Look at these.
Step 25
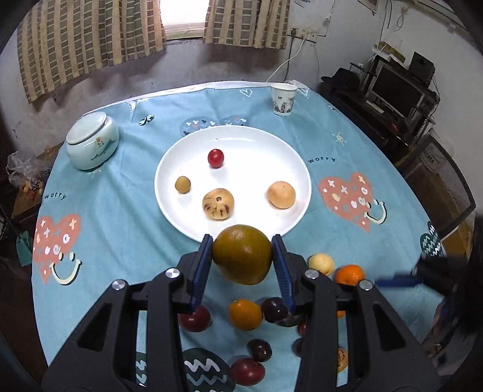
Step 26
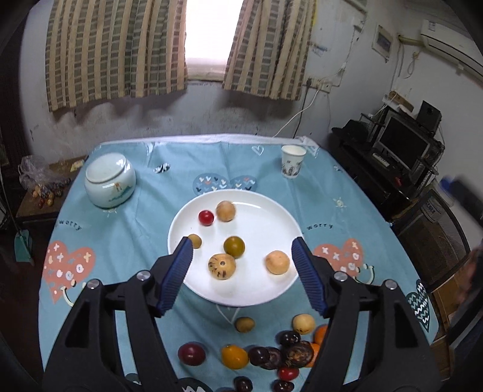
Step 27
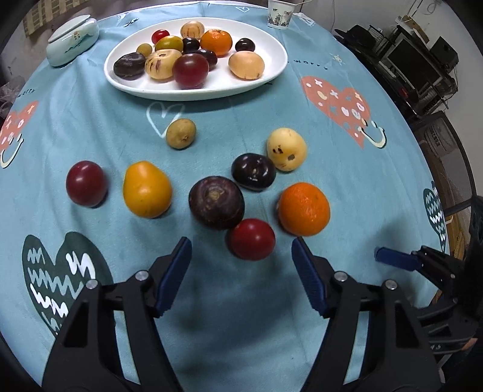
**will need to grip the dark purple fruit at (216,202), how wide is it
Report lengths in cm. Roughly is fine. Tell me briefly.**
About 4 centimetres across.

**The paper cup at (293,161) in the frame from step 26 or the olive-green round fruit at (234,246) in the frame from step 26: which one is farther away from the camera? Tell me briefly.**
The paper cup is farther.

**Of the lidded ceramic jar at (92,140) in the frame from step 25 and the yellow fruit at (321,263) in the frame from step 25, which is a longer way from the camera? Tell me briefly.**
The lidded ceramic jar is further.

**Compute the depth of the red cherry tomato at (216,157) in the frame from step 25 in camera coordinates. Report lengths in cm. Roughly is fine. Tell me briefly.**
It's about 31 centimetres away.

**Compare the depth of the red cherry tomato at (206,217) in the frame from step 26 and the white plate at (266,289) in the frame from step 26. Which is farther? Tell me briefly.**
The red cherry tomato, it's more distant.

